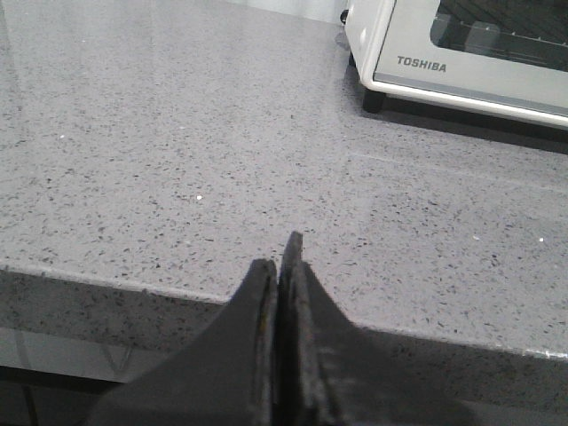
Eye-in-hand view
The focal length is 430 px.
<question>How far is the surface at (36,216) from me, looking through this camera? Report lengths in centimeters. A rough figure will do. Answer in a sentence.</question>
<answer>The surface at (36,216) appears at a camera distance of 20 centimeters.</answer>
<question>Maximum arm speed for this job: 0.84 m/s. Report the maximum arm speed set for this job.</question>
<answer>The maximum arm speed is 0.84 m/s.</answer>
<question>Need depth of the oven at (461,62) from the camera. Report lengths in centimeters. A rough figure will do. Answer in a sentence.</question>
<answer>The range from the camera to the oven at (461,62) is 35 centimeters.</answer>
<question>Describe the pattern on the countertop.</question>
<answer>Grey with dark and light speckles</answer>
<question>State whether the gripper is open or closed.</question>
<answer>It looks closed.</answer>
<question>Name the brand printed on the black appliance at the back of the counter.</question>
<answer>The appliance is white rather than black, and it is labelled TOSHIBA.</answer>
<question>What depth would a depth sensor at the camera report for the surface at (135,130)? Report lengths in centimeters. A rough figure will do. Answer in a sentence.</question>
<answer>The image puts the surface at (135,130) at a depth of 29 centimeters.</answer>
